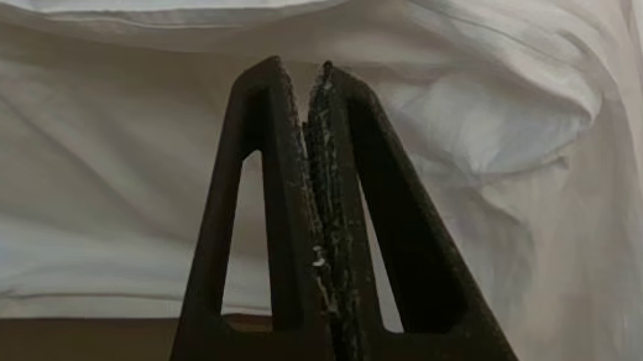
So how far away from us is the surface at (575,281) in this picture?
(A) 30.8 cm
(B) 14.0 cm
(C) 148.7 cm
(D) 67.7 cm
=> A
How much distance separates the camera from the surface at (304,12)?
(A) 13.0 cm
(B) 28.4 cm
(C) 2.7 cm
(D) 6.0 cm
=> B
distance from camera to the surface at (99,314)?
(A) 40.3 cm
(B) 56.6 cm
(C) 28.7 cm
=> B
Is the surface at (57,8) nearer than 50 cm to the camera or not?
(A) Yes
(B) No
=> A
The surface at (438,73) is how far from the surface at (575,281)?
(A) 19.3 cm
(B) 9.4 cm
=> B
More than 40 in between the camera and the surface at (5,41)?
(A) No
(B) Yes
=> A
